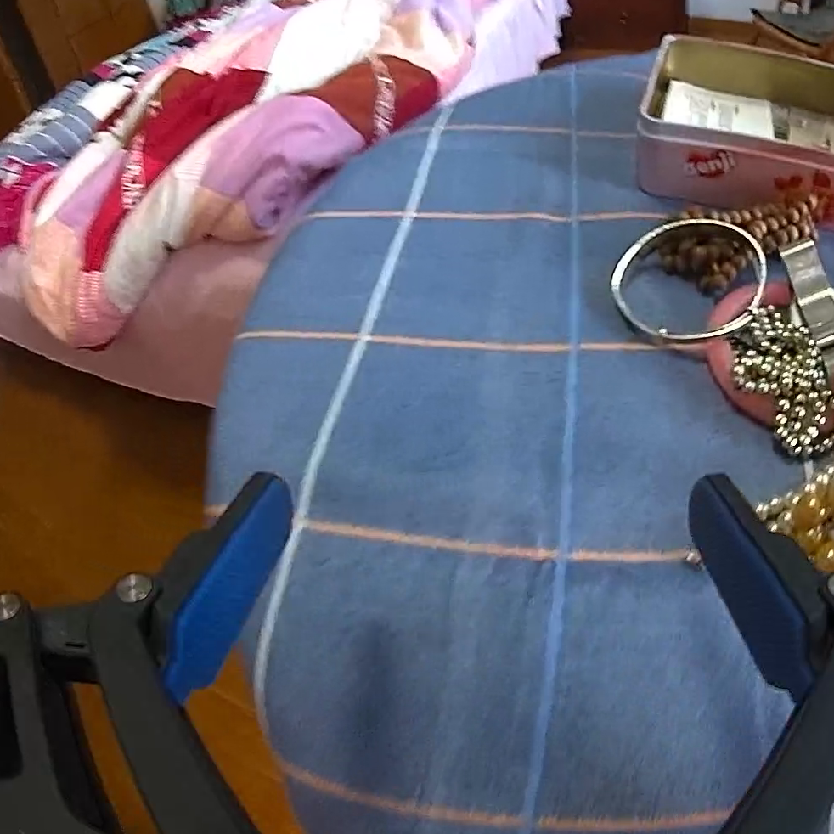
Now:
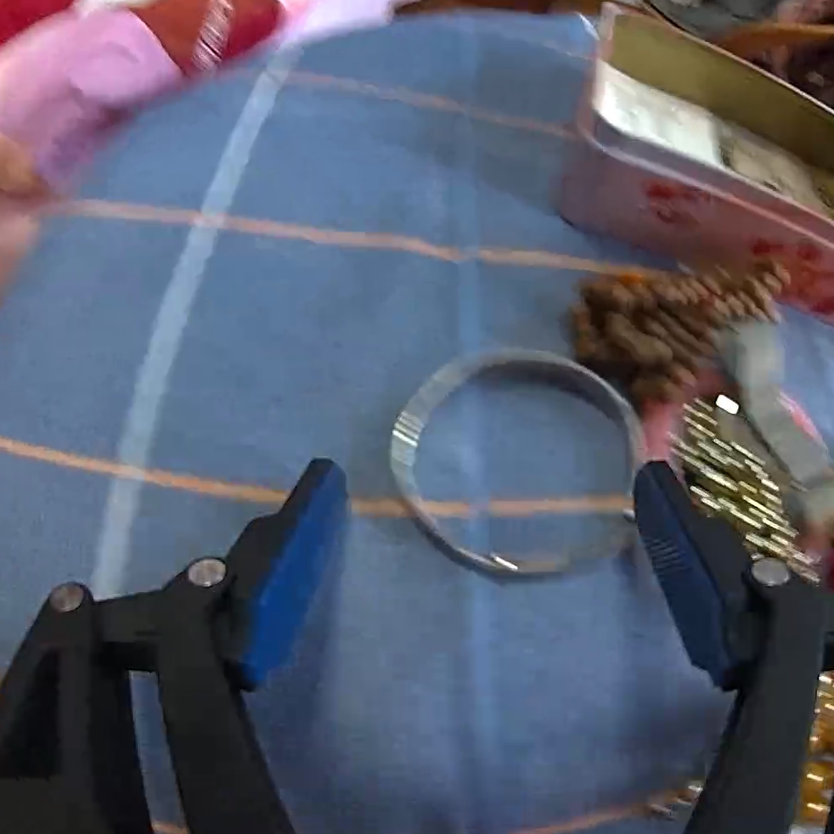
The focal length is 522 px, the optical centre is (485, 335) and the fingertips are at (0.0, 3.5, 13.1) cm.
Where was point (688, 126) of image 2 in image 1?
[749, 115]
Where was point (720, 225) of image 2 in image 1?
[749, 173]
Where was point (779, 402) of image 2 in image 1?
[818, 294]
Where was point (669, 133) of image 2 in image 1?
[731, 122]
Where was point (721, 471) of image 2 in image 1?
[768, 340]
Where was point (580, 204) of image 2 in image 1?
[649, 178]
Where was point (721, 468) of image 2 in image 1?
[768, 337]
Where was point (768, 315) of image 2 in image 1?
[807, 236]
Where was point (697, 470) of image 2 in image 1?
[748, 340]
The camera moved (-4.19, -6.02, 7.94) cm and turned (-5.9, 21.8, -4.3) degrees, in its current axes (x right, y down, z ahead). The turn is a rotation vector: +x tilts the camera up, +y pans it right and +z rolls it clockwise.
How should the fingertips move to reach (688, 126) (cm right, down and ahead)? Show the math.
Same point in image 1: (749, 115)
Lens distortion: too large to triangulate
Depth by eye ≈ 26.2 cm
Right of the camera ≈ 11.5 cm
Down from the camera ≈ -11.8 cm
Offset = (right, down, depth) - fingertips = (11.5, -11.8, 26.2) - (0.0, 3.5, 13.1) = (11.5, -15.3, 13.1) cm
Between the fingers? no
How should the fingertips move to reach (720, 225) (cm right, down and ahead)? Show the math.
Same point in image 1: (749, 173)
Lens distortion: too large to triangulate
Depth by eye ≈ 17.7 cm
Right of the camera ≈ 8.8 cm
Down from the camera ≈ -4.1 cm
Offset = (right, down, depth) - fingertips = (8.8, -4.1, 17.7) - (0.0, 3.5, 13.1) = (8.8, -7.6, 4.6) cm
Between the fingers? no
